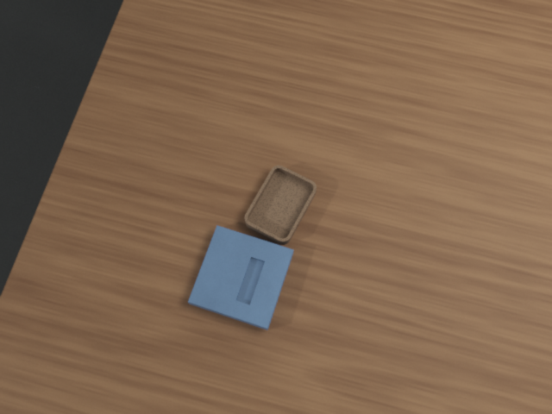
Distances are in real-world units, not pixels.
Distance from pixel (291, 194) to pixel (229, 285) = 0.111 m
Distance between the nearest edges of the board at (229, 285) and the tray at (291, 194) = 0.004 m
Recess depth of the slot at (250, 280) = 0.004 m
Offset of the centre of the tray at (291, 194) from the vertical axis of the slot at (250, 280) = 0.083 m
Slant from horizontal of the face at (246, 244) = 0°
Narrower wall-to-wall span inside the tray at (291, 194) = 0.044 m
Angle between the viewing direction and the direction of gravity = 19°
